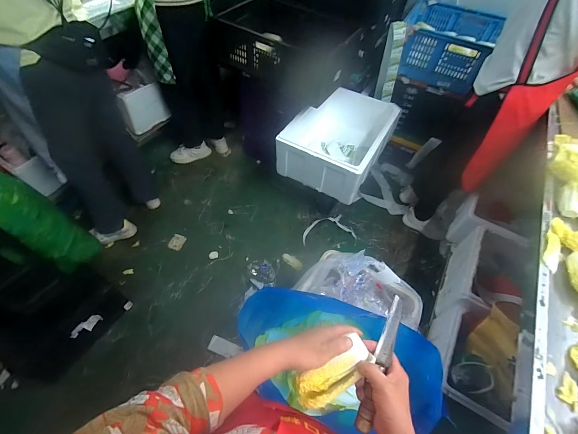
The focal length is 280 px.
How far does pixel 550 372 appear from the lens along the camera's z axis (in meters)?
0.512

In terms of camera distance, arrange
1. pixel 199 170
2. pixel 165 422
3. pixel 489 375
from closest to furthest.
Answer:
1. pixel 165 422
2. pixel 489 375
3. pixel 199 170

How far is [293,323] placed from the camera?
85.4 cm

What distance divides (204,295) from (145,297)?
0.271 meters

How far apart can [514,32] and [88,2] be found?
1.695 metres

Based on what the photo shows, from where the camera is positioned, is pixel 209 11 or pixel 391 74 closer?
pixel 209 11

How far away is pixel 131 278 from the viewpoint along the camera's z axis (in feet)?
4.556

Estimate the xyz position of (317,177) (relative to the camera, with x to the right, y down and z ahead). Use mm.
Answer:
(138, -190, 1355)

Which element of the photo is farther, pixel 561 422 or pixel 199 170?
pixel 199 170

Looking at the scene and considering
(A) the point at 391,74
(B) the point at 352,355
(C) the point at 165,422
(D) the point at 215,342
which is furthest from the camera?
(A) the point at 391,74

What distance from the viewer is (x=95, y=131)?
1.201m

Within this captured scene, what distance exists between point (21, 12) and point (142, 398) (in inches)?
41.34

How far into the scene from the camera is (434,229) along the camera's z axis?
5.163ft

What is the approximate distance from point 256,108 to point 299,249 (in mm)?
818

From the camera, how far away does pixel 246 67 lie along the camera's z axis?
4.378 ft

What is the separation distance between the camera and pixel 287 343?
1.350ft

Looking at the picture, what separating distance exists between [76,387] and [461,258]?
1.634 m

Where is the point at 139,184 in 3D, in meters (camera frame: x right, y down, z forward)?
(-0.820, -0.180, 1.548)

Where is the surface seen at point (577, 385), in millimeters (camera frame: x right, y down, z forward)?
(514, 301, 507)

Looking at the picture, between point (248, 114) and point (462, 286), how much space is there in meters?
1.352

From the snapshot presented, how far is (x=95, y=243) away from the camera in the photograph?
1186 millimetres

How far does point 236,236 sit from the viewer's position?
1.569 m

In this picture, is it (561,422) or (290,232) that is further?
(290,232)
